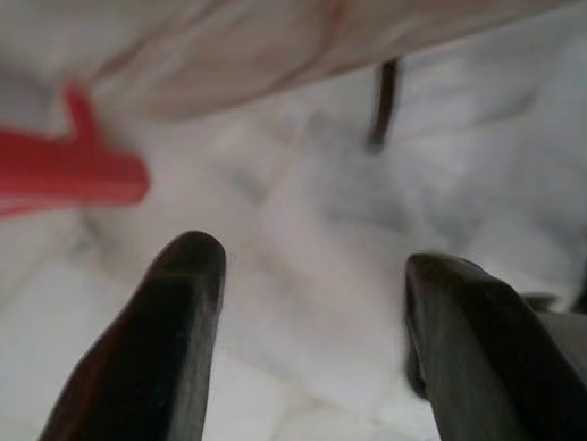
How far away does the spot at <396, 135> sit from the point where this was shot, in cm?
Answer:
Approximately 62.0 centimeters.
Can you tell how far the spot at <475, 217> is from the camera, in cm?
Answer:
Approximately 62.0 centimeters.
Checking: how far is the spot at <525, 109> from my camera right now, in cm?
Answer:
Approximately 60.1 centimeters.
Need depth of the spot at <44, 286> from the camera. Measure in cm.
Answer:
Approximately 69.7 centimeters.
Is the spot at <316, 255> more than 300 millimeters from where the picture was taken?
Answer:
Yes.
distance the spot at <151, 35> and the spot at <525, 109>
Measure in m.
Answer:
Approximately 0.537 meters.
